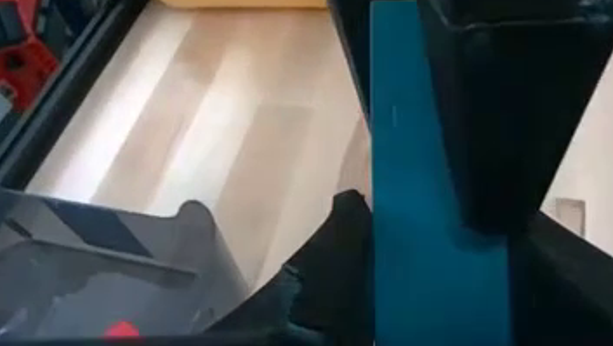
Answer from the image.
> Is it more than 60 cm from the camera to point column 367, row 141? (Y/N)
N.
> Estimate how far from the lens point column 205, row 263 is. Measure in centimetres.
26.0 cm.
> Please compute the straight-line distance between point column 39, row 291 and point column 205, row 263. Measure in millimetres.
155 mm.
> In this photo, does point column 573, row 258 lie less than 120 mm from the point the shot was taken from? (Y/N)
Y.
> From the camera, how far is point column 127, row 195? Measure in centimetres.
38.9 cm.
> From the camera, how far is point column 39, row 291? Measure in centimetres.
36.3 cm.
